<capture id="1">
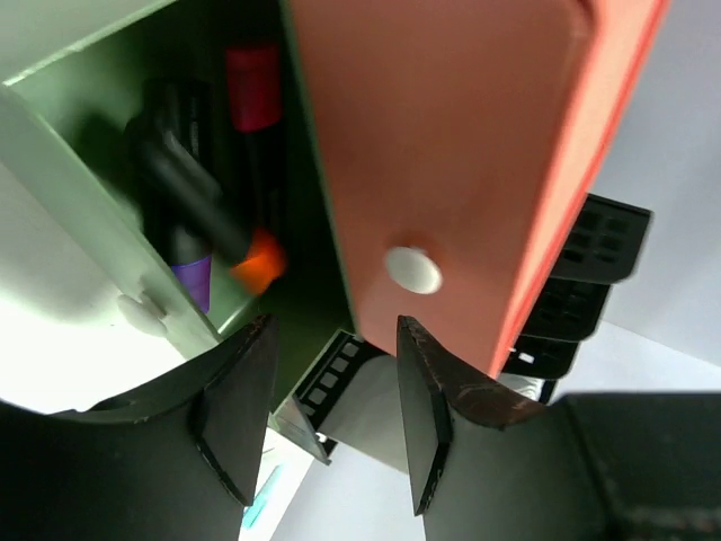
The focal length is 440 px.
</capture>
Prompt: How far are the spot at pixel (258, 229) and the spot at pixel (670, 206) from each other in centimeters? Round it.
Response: 45cm

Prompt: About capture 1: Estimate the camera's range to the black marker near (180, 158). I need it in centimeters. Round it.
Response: 16cm

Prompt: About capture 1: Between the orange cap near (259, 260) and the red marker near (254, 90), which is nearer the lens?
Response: the red marker

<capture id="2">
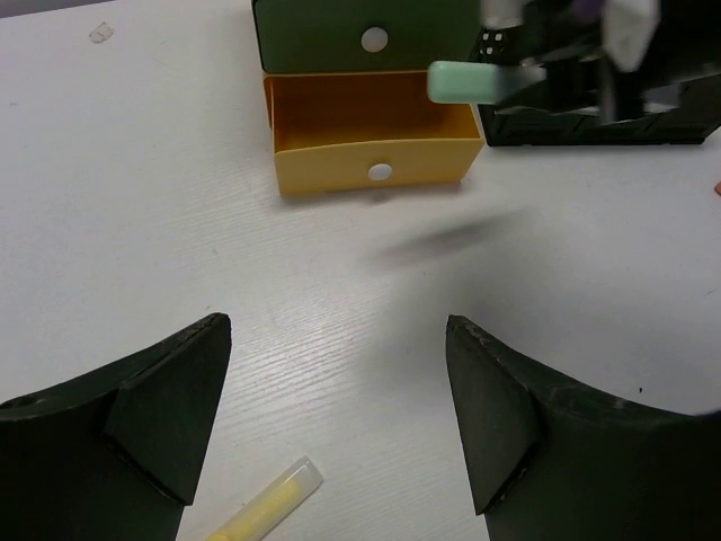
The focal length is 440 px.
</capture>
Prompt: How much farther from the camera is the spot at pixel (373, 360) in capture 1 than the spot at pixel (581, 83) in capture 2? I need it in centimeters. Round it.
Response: 27cm

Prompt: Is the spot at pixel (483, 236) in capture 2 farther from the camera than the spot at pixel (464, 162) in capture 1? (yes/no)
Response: yes

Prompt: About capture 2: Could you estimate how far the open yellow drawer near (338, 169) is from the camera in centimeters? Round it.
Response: 40cm

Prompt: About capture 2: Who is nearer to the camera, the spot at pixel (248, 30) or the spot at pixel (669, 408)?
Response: the spot at pixel (669, 408)

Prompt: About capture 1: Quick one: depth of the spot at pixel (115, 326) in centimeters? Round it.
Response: 29cm

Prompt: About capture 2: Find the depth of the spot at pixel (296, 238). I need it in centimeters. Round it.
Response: 41cm

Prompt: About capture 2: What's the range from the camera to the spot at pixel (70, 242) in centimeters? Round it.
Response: 39cm

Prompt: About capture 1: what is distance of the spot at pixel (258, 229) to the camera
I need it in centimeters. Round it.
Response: 21cm

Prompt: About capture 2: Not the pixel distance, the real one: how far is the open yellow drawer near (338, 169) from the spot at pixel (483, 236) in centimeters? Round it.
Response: 15cm

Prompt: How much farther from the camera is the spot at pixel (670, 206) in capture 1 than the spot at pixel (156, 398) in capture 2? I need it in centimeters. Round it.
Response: 36cm

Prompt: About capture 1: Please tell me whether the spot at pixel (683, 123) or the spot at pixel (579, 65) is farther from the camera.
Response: the spot at pixel (683, 123)

